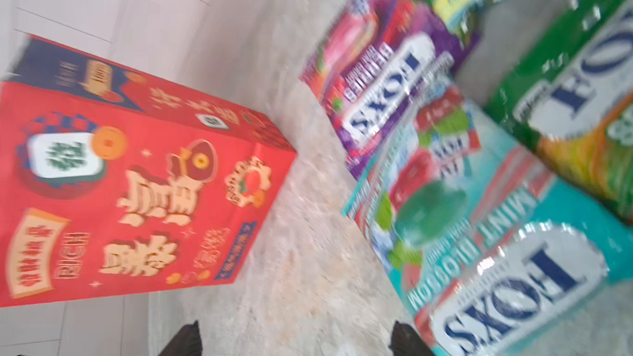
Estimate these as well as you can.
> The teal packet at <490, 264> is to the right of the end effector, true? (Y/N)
Y
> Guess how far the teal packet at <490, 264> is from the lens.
15.1 cm
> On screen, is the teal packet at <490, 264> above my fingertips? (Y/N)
Y
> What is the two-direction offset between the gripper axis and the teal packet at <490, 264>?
right: 9.3 cm and down: 2.3 cm
